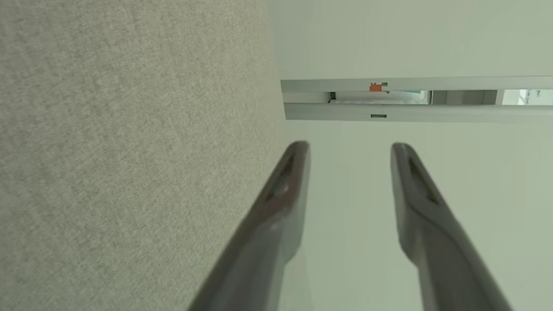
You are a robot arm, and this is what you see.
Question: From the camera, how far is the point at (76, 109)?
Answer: approx. 16.5 cm

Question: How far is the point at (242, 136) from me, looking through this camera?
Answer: approx. 31.6 cm

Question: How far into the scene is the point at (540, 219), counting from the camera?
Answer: approx. 81.2 cm

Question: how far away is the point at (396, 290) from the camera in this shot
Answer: approx. 106.5 cm

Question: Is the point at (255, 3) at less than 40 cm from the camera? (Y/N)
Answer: Y

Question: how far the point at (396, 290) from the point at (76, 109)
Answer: approx. 109.8 cm

